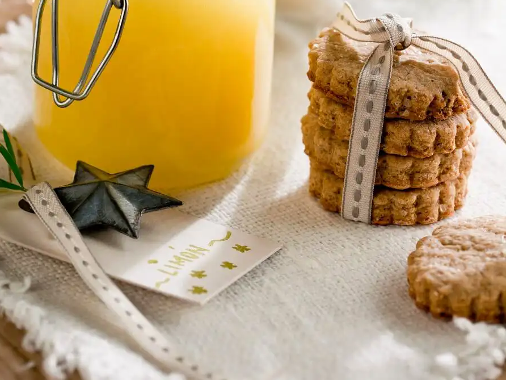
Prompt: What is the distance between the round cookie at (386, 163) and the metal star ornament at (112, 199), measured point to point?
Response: 95 mm

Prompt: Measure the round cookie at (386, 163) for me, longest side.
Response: 58 mm

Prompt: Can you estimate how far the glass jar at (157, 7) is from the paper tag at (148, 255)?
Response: 85 mm

